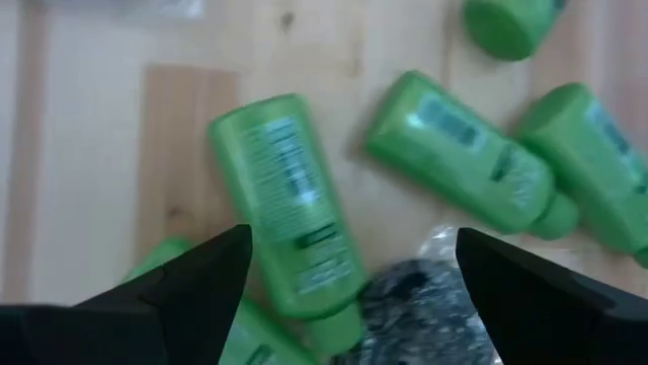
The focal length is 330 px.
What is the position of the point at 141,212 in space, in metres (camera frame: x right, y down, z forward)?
(-0.073, 0.011, 0.130)

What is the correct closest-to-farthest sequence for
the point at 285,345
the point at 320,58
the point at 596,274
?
the point at 285,345 < the point at 320,58 < the point at 596,274

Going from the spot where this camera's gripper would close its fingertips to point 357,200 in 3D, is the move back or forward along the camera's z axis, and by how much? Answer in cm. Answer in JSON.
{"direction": "forward", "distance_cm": 3.9}

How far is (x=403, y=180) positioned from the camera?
0.498 ft

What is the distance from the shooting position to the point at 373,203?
5.87 inches

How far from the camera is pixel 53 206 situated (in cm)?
12.4

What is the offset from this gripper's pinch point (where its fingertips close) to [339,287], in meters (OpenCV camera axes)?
(-0.005, 0.019, 0.012)

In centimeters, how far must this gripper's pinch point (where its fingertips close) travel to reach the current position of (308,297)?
2.9

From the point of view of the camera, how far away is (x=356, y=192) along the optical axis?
0.15 m

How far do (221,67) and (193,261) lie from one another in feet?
0.29

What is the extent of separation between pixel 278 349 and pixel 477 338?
3.73 inches

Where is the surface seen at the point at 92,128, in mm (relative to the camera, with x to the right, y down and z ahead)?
(-90, -22, 127)

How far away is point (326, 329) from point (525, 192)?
0.10m

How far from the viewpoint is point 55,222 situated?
4.90 inches

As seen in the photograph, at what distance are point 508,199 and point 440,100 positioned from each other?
0.05 m

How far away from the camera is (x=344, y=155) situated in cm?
14.6

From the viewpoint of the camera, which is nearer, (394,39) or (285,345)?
(285,345)

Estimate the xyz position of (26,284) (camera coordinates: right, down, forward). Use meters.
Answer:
(-0.112, 0.037, 0.123)

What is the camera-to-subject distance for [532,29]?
13.7cm

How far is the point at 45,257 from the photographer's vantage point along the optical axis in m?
0.12

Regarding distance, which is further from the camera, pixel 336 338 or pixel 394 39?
pixel 394 39

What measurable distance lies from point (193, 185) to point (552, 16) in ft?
0.55

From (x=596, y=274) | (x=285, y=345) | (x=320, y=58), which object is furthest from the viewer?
(x=596, y=274)

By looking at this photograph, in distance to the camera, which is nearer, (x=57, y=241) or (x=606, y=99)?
(x=57, y=241)

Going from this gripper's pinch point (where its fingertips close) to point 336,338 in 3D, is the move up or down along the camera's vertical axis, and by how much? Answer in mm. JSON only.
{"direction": "down", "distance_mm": 40}

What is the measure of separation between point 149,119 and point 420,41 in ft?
0.41

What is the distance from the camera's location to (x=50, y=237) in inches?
4.89
